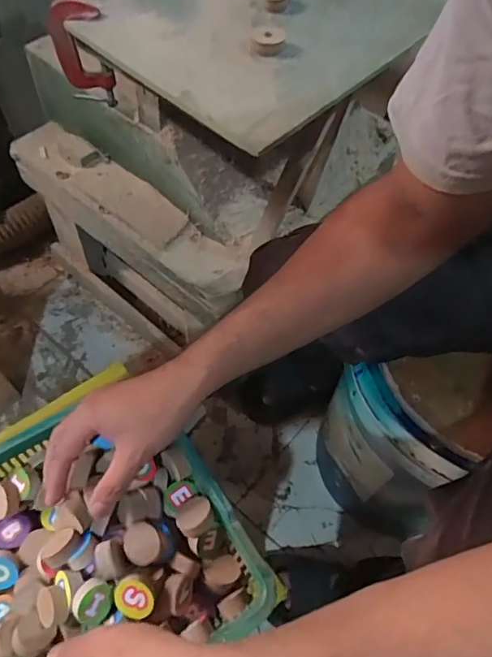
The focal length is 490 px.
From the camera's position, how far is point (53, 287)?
1.027 m

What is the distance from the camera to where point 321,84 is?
1.343 ft

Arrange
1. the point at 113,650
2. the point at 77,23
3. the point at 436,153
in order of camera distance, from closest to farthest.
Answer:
the point at 113,650 → the point at 436,153 → the point at 77,23

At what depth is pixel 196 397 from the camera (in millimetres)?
365

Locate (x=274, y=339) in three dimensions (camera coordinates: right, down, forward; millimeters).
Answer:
(21, 9, 381)

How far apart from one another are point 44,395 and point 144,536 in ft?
1.999

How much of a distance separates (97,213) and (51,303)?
1.180ft

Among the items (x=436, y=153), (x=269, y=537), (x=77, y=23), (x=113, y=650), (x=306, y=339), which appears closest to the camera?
(x=113, y=650)

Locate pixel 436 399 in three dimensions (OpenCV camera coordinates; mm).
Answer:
(207, 78, 543)

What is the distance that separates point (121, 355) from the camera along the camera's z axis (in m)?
0.963

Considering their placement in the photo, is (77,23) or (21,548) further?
(77,23)

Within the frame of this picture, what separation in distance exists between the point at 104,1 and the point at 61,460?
43.0 cm

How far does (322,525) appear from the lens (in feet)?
2.675

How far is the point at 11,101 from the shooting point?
1062mm

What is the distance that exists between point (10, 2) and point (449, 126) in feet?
3.596

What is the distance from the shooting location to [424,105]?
13.05 inches

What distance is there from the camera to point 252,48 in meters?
0.431

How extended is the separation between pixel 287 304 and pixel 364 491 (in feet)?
1.445

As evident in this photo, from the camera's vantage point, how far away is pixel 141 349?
97.1cm

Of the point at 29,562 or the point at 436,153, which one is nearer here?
the point at 436,153

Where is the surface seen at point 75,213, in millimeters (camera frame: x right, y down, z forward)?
(-262, -176, 755)

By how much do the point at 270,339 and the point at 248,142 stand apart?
0.484 ft

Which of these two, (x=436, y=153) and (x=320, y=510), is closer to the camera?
(x=436, y=153)
